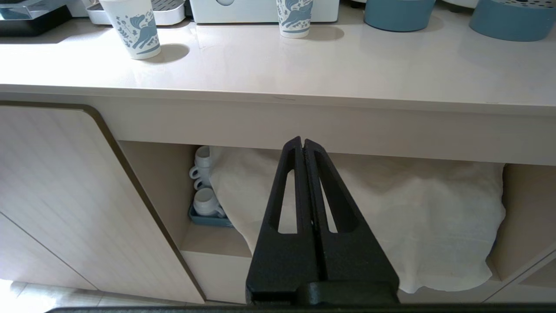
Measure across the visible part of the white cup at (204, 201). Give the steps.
Actual span ≈ 7.9 cm
Endpoints: (198, 190), (212, 216)
Apparent span = sqrt((212 - 198)^2 + (216 - 190)^2) = 30 px
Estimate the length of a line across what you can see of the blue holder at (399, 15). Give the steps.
Actual span ≈ 11.1 cm
Endpoints: (365, 15), (430, 15)
Apparent span = 430 - 365 = 65 px
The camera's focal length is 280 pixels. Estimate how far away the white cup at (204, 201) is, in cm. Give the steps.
Distance from the camera = focal length * actual span / apparent span = 280 * 7.9 / 30 = 73.7 cm
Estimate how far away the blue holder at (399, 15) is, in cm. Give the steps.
Distance from the camera = focal length * actual span / apparent span = 280 * 11.1 / 65 = 47.8 cm
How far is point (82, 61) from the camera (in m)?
0.456
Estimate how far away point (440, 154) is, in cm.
41.1
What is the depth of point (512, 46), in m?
0.451
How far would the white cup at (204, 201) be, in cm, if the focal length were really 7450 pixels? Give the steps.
Distance from the camera = focal length * actual span / apparent span = 7450 * 7.9 / 30 = 1961.8 cm
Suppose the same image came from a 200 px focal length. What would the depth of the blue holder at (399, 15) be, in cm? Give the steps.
Distance from the camera = focal length * actual span / apparent span = 200 * 11.1 / 65 = 34.2 cm
